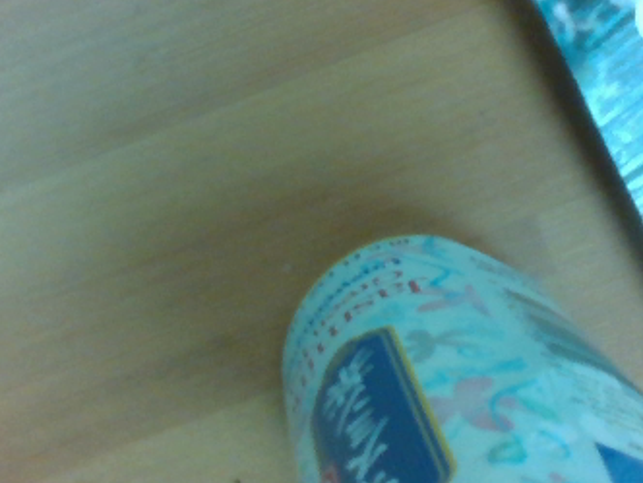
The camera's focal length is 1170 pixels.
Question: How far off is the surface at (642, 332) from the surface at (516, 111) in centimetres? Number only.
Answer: 5.3

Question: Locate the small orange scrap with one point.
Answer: No small orange scrap visible.

